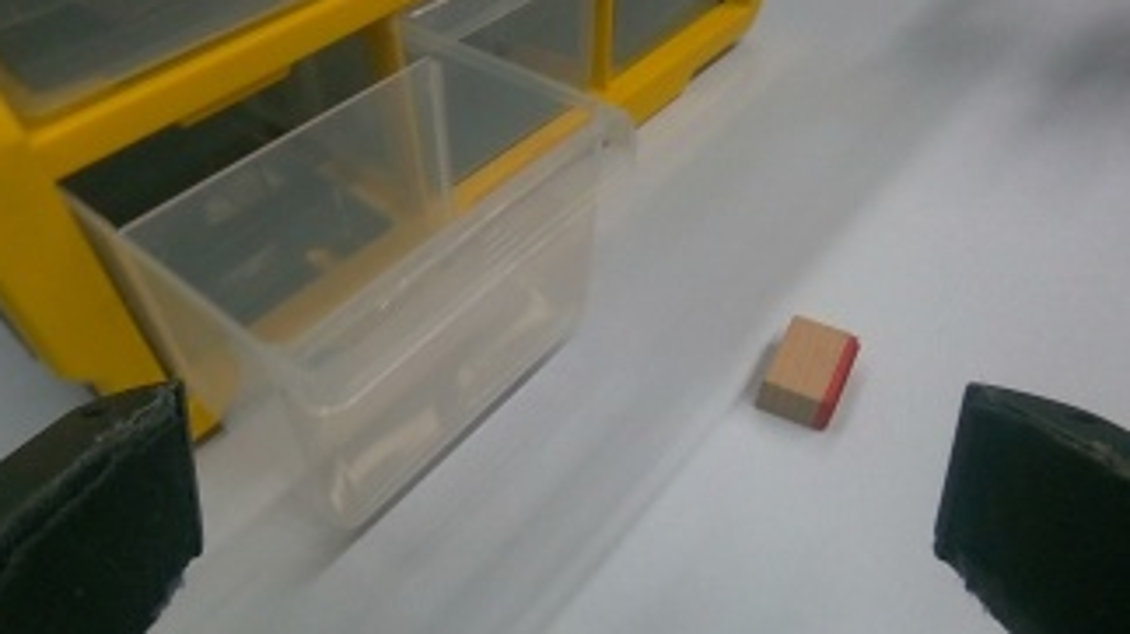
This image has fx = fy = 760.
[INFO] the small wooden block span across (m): 0.023
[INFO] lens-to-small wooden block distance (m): 0.255
